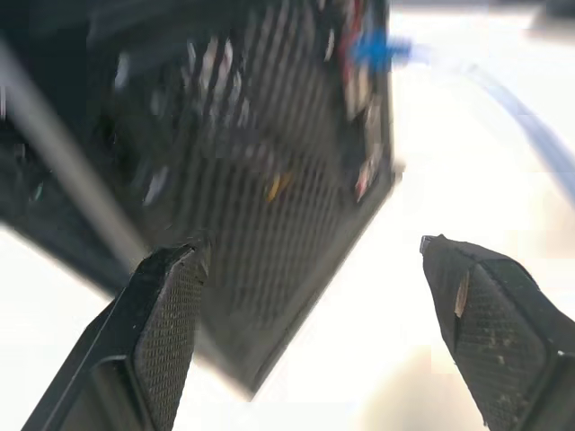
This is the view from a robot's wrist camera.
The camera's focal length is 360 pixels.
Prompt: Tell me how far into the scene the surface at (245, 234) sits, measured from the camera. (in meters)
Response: 0.151 m

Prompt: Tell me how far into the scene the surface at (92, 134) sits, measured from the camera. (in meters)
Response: 0.087 m

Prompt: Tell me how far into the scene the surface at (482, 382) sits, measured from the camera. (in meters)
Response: 0.071 m

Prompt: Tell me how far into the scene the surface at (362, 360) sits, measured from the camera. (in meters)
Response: 0.183 m

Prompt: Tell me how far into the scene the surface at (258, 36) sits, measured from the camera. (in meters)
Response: 0.128 m

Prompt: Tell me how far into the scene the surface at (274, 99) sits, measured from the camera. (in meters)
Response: 0.145 m

